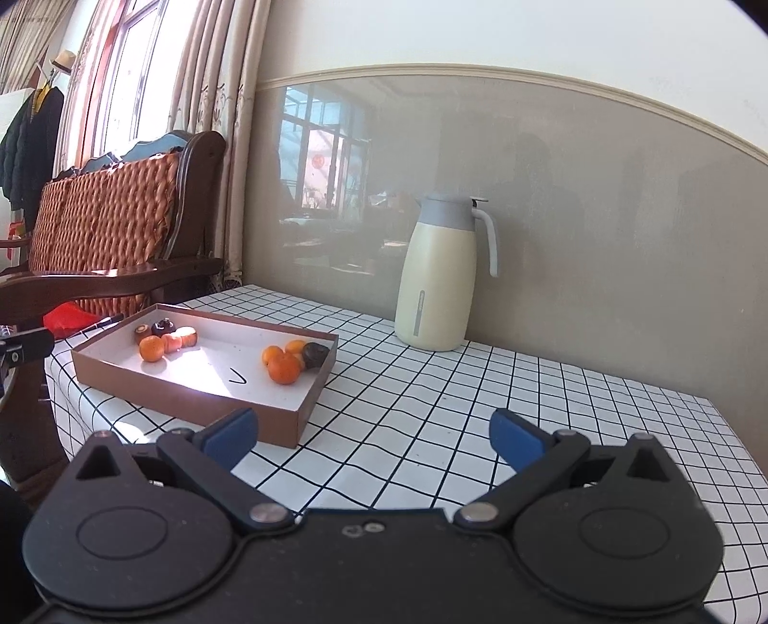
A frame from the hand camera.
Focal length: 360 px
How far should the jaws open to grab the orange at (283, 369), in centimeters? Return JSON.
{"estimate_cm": 4}
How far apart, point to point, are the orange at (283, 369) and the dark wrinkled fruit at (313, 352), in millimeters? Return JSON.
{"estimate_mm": 56}
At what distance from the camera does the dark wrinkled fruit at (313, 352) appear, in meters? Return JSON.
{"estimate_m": 0.49}
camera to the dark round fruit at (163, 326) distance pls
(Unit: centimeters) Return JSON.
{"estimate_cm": 50}
